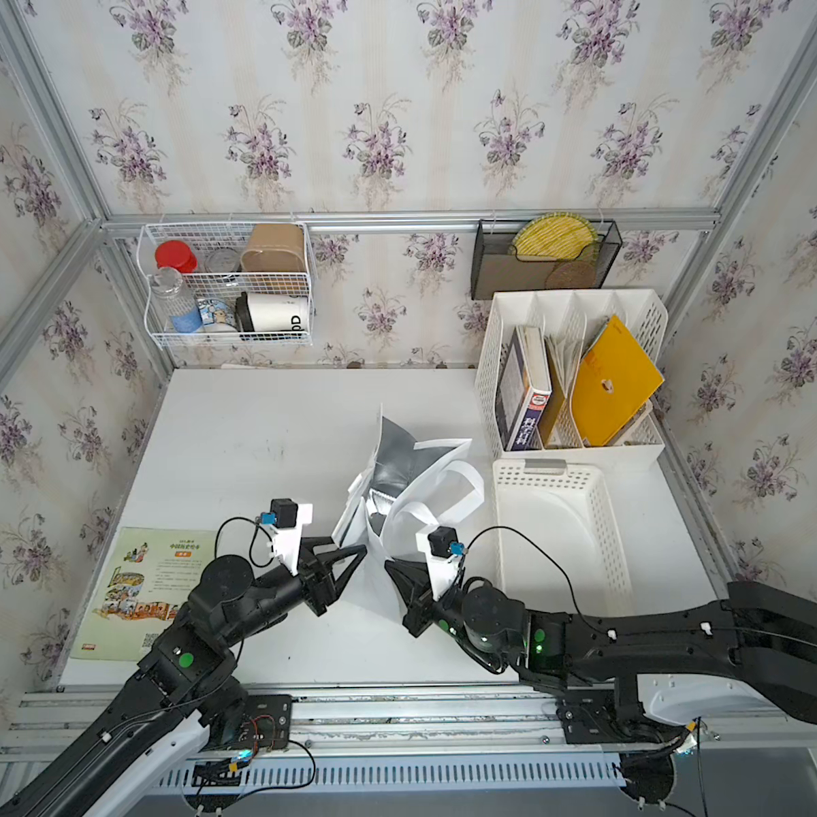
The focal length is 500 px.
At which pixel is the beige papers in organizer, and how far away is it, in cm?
(566, 354), 93.0 cm
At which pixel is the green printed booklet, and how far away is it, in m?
(148, 574), 0.896 m
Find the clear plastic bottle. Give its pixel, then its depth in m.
(175, 307), 0.928 m
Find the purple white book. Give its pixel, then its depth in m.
(521, 402), 0.890 m
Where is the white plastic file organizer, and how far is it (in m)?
(565, 376), 0.894 m
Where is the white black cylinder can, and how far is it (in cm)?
(267, 312), 95.1 cm
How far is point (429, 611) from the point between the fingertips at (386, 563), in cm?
10.4
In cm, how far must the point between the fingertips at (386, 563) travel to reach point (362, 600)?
15.4
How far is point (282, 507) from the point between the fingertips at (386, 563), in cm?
19.7
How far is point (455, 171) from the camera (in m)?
0.926
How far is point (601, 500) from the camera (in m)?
0.927
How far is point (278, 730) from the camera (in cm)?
73.4
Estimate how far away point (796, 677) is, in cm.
41.9
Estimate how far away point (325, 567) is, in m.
0.625
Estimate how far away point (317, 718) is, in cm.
76.3
